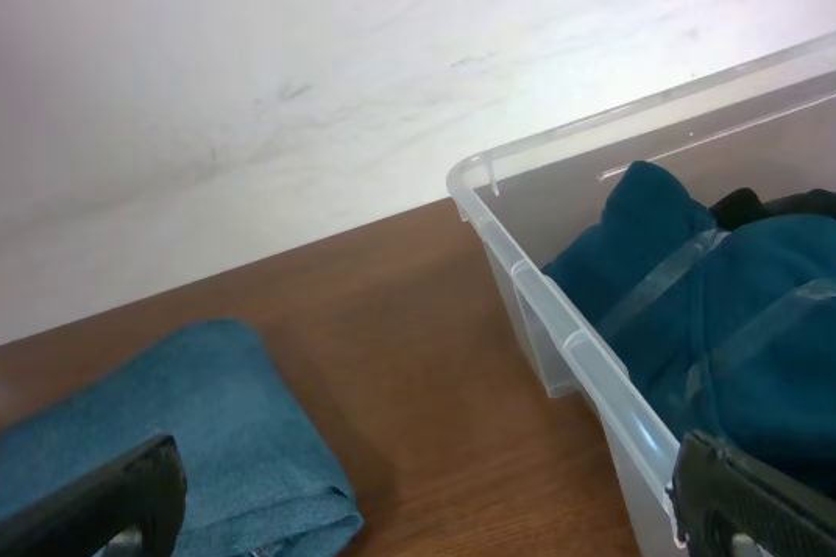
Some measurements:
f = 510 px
- Which way must the camera pan, right or left, for the blue cloth near 198,390 to leave the frame without ever passing the middle?
- right
- Which side edge of the frame is the blue cloth near 198,390 closest to: right or left?
- left
